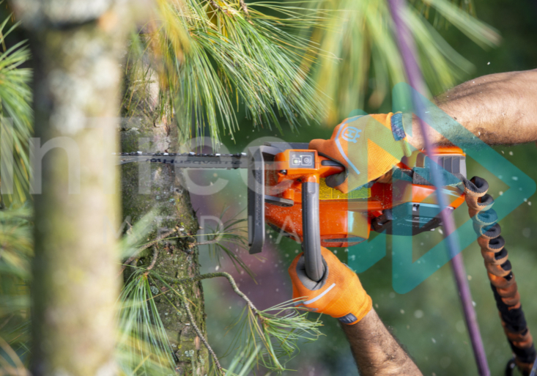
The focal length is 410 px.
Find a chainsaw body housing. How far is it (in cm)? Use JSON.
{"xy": [354, 204], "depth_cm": 69.4}
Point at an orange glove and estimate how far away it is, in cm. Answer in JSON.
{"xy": [364, 149], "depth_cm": 61.7}
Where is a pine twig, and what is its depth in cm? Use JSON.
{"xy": [209, 276], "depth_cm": 54.2}
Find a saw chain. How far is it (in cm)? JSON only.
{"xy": [187, 159], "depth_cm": 62.3}
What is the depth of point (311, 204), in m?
0.613
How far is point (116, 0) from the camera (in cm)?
26.1
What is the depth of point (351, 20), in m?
0.522
